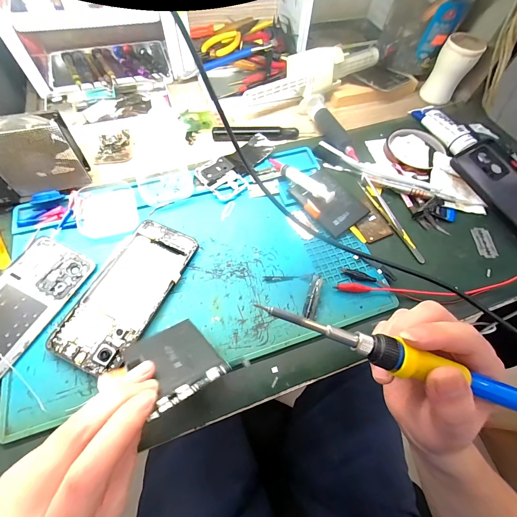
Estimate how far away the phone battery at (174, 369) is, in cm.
23.0
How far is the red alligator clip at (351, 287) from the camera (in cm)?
29.8
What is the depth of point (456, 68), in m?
0.420
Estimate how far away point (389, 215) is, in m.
0.339
